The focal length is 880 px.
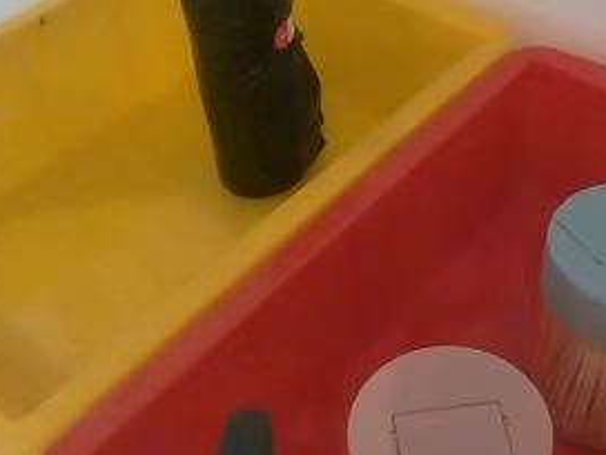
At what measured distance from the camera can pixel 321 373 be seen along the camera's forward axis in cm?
31.5

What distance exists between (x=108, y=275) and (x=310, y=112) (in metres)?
0.112

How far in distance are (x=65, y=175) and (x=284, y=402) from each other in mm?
188

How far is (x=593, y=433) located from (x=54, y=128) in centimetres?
28.4

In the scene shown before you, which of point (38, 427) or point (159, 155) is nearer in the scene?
point (38, 427)

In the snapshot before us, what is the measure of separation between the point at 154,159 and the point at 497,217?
0.550 ft

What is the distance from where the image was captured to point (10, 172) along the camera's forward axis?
0.427m

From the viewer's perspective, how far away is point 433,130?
12.63 inches

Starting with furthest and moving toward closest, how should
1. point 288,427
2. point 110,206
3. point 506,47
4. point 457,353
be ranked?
point 110,206, point 506,47, point 288,427, point 457,353

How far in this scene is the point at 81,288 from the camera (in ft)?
1.265

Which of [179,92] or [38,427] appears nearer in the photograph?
[38,427]

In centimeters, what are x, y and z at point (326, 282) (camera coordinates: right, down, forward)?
(0.8, 1.8, 29.3)

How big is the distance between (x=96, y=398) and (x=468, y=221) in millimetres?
173

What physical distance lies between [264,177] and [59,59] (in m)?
0.112

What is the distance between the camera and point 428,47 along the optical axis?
0.391 metres

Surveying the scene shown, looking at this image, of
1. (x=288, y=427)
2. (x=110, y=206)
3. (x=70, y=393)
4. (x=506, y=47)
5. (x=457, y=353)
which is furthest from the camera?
(x=110, y=206)

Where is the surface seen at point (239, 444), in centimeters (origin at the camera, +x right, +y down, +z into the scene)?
(-1.1, 3.9, 15.9)

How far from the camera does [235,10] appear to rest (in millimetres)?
331

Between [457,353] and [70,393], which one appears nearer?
[457,353]

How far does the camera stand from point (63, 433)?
0.247 m

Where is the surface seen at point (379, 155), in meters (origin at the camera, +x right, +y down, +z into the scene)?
(0.028, -0.026, 0.309)

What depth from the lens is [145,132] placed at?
44.6cm

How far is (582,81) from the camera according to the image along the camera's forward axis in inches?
13.38
